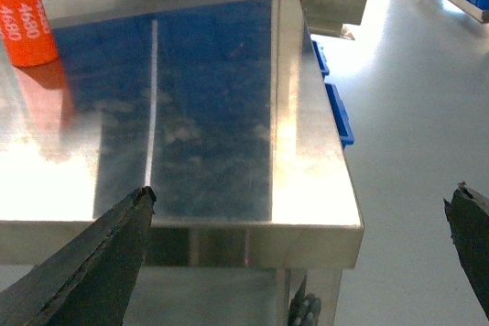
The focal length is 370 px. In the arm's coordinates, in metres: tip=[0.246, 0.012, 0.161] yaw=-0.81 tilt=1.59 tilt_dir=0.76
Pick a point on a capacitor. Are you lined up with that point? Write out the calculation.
Capacitor: pixel (21, 20)
Going straight down, the gripper lands: below the picture
Error right in the picture: about -0.260 m
Error up in the picture: about 0.291 m
Picture right, in the arm's axes = (cos(yaw), sin(yaw)) = (cos(-0.81), sin(-0.81)) = (0.689, -0.724)
Picture up, in the arm's axes = (-sin(yaw), cos(yaw)) = (0.724, 0.689)
Move = error right * picture right + error up * picture up = -0.260 * (0.689, -0.724) + 0.291 * (0.724, 0.689) = (0.032, 0.389) m
Goal = tip + move = (0.246, 0.012) + (0.032, 0.389) = (0.278, 0.401) m
Length of the move = sqrt(0.032^2 + 0.389^2) = 0.390 m
Lined up (within 0.02 m)? 0.390 >= 0.02, so no
